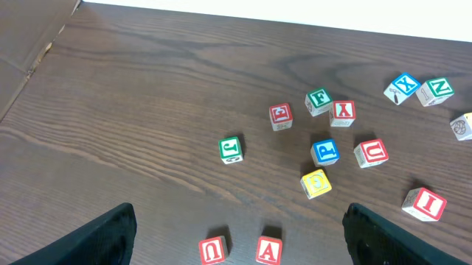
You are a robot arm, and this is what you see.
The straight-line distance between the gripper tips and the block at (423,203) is 313 millimeters.
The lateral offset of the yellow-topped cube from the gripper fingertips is 105 millimeters to the right.
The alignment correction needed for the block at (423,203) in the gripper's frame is 233 millimeters to the right and 138 millimeters down.
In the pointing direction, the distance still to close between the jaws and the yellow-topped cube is 190 millimeters.
